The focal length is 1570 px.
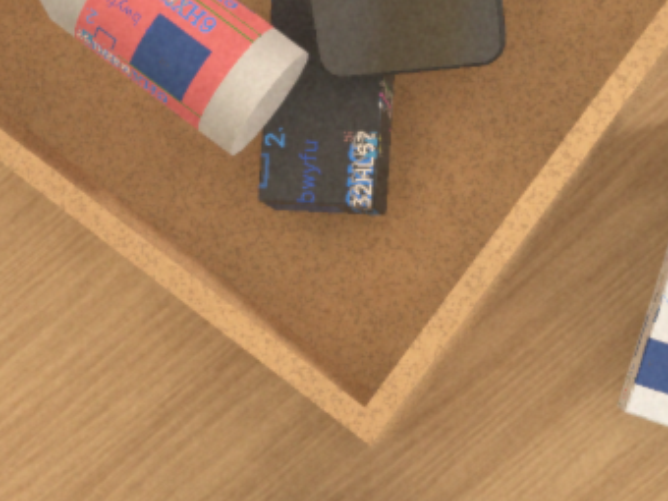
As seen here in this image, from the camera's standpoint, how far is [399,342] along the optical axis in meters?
0.627

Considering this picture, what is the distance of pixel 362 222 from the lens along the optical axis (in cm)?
63.3

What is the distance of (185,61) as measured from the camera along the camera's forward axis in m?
0.557

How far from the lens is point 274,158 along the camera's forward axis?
600 mm

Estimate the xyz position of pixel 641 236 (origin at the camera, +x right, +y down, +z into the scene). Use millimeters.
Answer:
(122, -5, 619)

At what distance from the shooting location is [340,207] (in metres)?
0.607

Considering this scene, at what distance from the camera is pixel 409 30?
1.887 ft

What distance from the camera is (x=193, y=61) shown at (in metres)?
0.557

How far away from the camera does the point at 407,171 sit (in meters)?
0.631

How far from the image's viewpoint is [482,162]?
2.058ft
